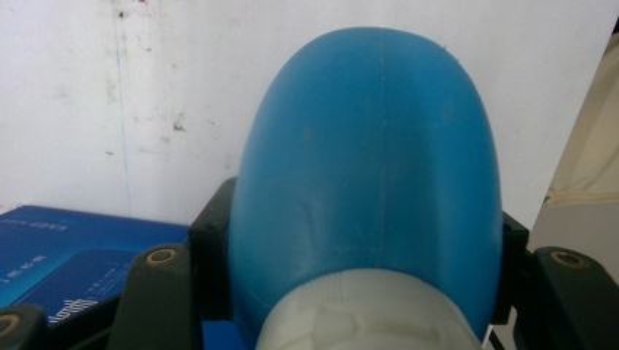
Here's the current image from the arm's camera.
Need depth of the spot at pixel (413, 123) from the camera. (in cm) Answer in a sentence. The spot at pixel (413, 123) is at a depth of 6.8 cm.
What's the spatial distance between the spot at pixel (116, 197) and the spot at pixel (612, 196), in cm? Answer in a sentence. The direct distance between the spot at pixel (116, 197) and the spot at pixel (612, 196) works out to 49.0 cm.
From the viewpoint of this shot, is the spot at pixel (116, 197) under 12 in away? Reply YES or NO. YES
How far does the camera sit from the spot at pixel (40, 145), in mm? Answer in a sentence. The camera sees the spot at pixel (40, 145) at a depth of 233 mm.
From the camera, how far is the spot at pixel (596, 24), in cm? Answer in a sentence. From the viewpoint of this photo, the spot at pixel (596, 24) is 18.6 cm away.
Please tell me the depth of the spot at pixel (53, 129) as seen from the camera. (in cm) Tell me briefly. The depth of the spot at pixel (53, 129) is 22.8 cm.
